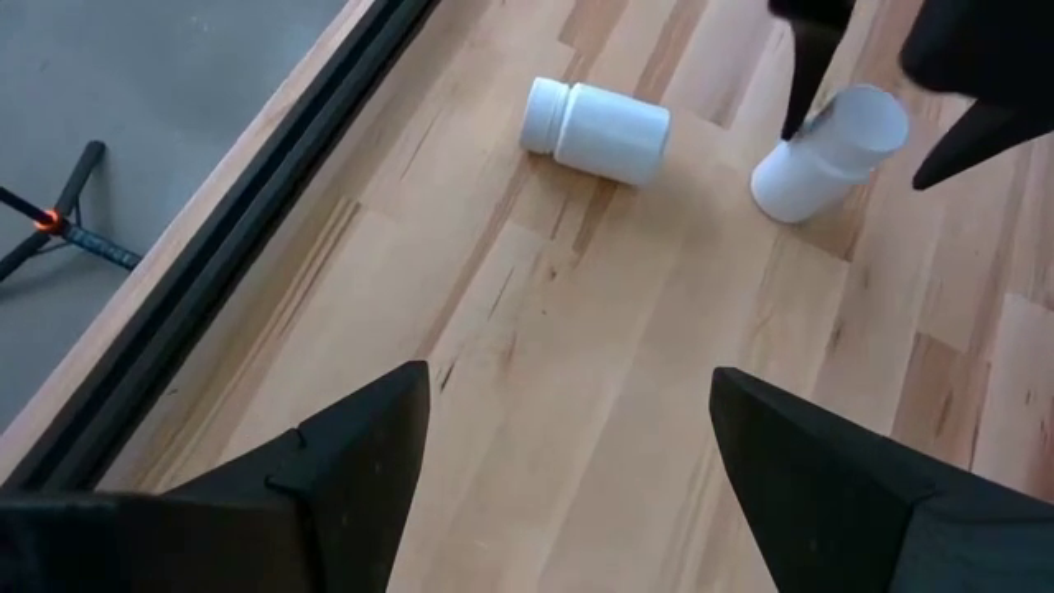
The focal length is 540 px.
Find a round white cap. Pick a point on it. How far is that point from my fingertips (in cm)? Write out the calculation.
Where the fingertips would meet: pixel (580, 395), depth ~ 11.0 cm
Round white cap: pixel (544, 114), depth ~ 25.5 cm
Forward = object depth - fingertip depth = 25.5 - 11.0 = 14.5 cm
Right of the fingertips ~ -0.4 cm
Down from the fingertips ~ -10.9 cm
Total distance = sqrt(forward**2 + right**2 + down**2) = sqrt(14.5**2 + (-0.4)**2 + (-10.9)**2) = 18.1 cm
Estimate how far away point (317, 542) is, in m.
0.064
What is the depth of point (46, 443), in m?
0.206
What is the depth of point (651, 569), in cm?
23.4
